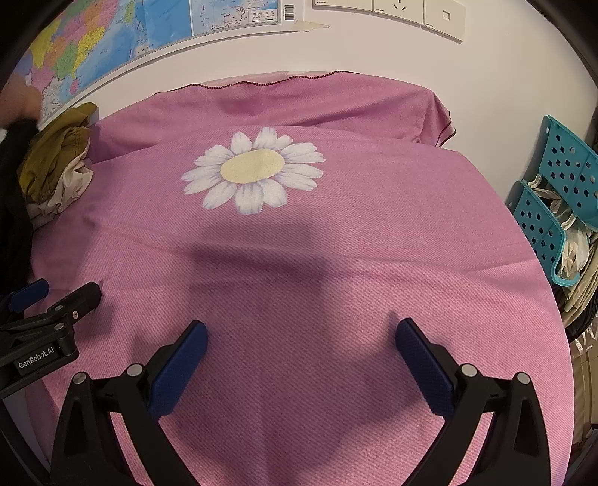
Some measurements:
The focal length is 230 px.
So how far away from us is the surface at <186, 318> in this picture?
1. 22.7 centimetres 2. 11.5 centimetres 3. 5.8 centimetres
2
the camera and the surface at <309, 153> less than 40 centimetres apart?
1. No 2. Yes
2
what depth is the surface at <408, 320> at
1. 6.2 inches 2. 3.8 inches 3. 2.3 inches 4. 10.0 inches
2
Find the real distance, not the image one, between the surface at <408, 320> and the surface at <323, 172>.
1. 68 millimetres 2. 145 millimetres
2
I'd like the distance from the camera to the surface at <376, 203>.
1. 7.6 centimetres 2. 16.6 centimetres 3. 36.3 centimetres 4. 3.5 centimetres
2
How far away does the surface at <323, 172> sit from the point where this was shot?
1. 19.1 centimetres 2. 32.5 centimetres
1
